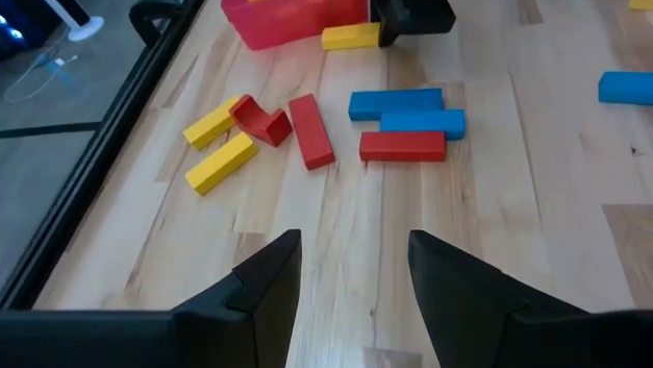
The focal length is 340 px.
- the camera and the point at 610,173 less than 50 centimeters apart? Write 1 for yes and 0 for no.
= 1
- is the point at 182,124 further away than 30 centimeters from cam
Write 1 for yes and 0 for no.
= 1
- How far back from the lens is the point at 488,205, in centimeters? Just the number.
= 27.0
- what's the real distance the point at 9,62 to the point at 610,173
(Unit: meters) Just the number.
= 3.816
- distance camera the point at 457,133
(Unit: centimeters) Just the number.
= 30.2
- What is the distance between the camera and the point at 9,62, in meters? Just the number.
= 2.701
